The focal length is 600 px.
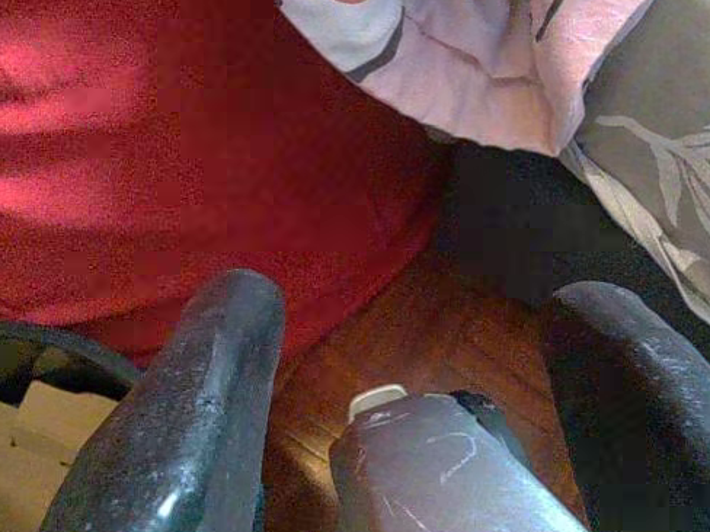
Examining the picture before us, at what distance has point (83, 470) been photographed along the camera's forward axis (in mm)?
60

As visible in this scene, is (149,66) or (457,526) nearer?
(457,526)

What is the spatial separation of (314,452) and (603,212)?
0.346 m

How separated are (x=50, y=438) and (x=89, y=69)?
266 mm

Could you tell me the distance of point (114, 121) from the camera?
0.886 feet

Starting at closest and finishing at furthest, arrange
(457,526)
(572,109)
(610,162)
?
(457,526) → (572,109) → (610,162)

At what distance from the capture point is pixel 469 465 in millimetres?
189

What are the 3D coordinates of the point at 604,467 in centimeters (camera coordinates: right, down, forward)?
(3.5, 2.9, 8.2)

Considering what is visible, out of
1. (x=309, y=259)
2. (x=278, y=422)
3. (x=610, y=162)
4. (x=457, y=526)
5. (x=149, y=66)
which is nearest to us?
(x=457, y=526)

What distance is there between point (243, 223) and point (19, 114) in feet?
0.544

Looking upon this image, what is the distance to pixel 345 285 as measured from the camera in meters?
0.542

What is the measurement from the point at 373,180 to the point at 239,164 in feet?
0.482

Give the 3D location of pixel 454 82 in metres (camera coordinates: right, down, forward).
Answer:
(0.053, -0.099, 0.315)

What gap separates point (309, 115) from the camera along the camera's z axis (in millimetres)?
369

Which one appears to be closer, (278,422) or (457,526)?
(457,526)

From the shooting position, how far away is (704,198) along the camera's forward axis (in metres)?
0.335

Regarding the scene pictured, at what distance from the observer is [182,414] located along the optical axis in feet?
0.205

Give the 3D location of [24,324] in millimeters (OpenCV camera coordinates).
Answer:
(-180, 32, 319)

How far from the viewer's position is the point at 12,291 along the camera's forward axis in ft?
1.009

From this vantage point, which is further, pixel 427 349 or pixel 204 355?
pixel 427 349

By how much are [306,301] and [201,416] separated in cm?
44.5

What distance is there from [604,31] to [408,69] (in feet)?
0.318

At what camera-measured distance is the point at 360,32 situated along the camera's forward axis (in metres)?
0.278
